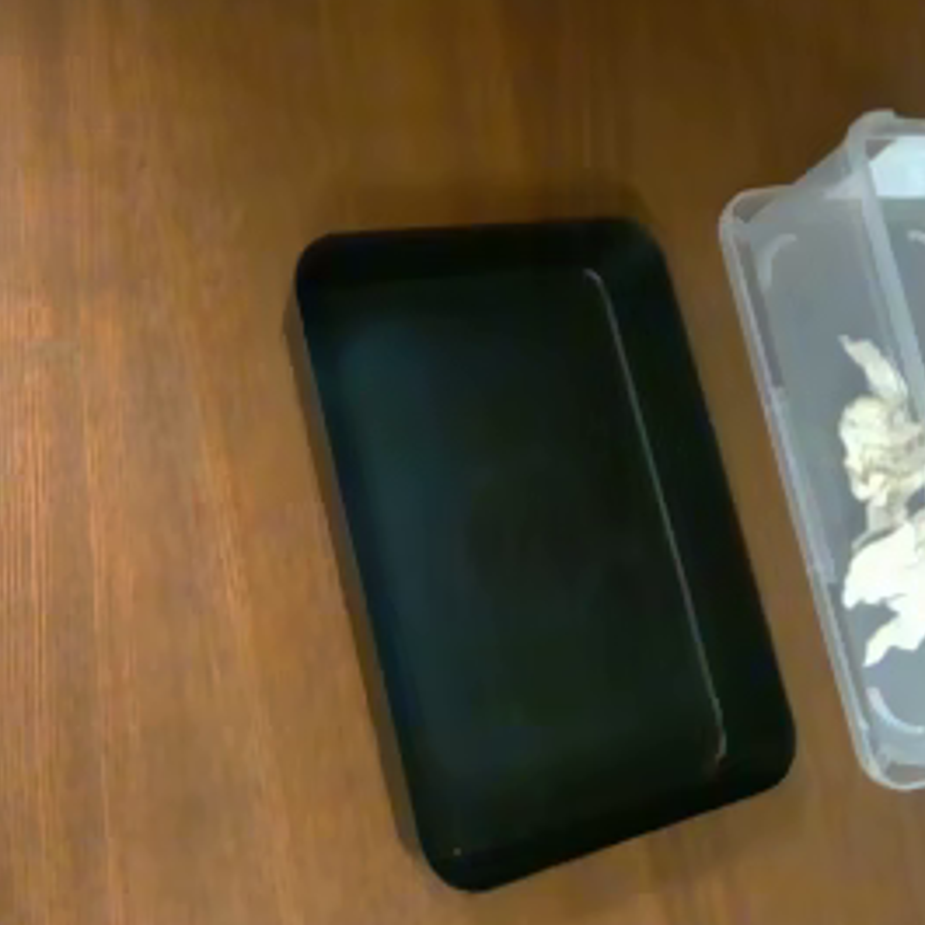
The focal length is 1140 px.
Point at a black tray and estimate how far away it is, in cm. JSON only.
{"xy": [542, 535], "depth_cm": 52.8}
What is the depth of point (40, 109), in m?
0.48
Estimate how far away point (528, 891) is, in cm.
48.5
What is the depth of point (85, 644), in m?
0.43
